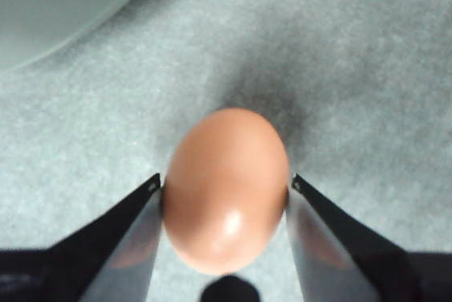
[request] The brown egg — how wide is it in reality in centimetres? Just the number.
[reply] 3.9
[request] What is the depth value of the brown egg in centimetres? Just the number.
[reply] 10.7
